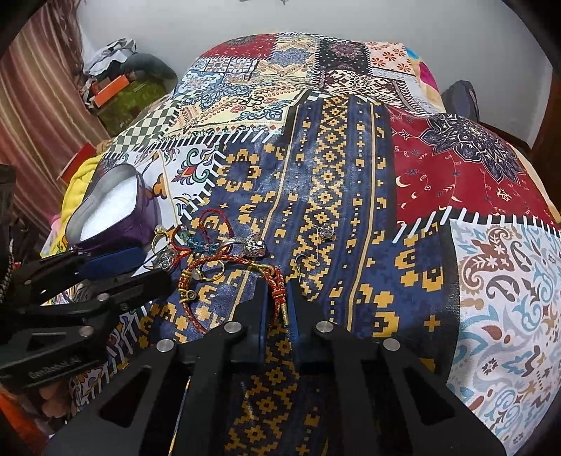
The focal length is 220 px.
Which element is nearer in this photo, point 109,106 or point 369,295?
point 369,295

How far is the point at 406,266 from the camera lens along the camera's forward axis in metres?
0.089

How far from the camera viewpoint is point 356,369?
55 mm

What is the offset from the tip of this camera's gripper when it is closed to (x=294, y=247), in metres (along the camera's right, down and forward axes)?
(0.012, -0.027, 0.007)

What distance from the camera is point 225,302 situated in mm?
119

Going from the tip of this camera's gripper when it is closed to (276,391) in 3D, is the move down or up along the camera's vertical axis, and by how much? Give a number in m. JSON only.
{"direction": "down", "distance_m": 0.043}

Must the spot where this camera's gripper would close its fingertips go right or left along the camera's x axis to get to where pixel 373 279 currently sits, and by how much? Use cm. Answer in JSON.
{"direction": "right", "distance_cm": 4.7}

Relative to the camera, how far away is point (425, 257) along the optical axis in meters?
0.084

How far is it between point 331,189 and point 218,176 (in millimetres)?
97

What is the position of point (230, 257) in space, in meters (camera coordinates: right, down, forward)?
(-0.028, 0.016, 0.137)

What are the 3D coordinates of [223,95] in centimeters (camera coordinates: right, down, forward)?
(-6.3, -17.2, 23.1)

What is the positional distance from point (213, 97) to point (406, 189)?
246 millimetres

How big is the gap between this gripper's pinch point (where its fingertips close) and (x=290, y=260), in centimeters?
2.1

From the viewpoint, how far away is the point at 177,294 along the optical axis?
126mm

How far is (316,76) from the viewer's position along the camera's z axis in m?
0.421

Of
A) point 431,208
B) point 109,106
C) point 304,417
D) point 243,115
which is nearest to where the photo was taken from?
point 304,417

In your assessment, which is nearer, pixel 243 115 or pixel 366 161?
pixel 366 161

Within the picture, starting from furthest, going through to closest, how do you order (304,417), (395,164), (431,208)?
(395,164) > (431,208) > (304,417)

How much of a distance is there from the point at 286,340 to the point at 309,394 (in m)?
0.033

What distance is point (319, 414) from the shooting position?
0.246 feet

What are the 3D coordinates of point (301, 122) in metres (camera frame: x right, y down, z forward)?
(0.024, -0.097, 0.175)

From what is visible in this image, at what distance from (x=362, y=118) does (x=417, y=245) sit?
0.416 feet

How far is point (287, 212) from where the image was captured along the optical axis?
0.153 m

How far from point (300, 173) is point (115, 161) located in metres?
0.288

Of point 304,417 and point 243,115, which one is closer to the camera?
point 304,417

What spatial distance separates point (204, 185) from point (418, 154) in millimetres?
187

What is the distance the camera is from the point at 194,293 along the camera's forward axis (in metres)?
0.123
